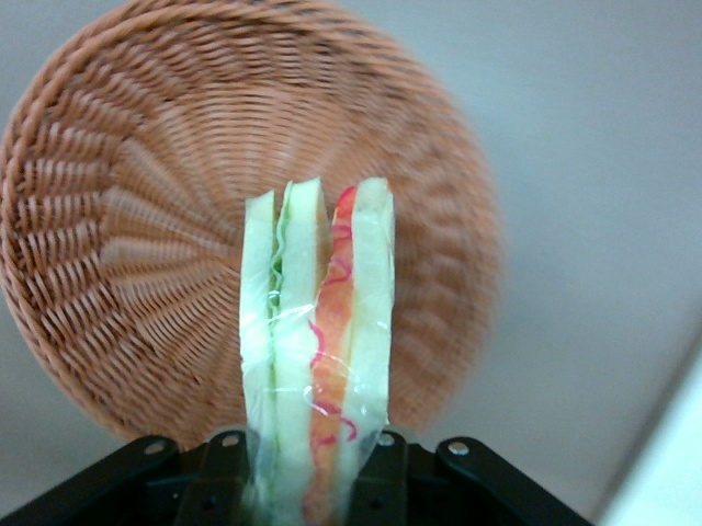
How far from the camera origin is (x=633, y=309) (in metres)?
0.30

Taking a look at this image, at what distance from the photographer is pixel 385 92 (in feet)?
0.77

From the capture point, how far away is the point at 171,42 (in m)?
0.23

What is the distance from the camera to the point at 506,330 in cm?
30.8

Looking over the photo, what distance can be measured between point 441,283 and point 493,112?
0.12 meters

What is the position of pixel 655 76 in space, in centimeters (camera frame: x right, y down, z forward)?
(18.8, -12.1, 26.5)

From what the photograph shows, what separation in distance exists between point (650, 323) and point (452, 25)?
0.25m

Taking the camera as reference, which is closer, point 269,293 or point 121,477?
point 121,477

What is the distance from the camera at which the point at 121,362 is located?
293mm

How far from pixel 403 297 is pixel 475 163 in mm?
104

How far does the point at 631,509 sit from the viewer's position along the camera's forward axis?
0.34 metres

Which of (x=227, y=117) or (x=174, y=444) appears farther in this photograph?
(x=227, y=117)

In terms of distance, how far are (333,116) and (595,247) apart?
0.20m

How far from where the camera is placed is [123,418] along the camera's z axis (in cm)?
28.1

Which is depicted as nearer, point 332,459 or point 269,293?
point 332,459

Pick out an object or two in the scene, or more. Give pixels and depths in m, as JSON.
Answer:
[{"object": "sandwich", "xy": [318, 352], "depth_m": 0.119}, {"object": "basket", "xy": [120, 252], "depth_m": 0.288}]

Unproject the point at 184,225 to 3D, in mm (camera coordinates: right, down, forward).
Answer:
(-113, -29, 283)

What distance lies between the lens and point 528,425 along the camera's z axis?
32.6 cm
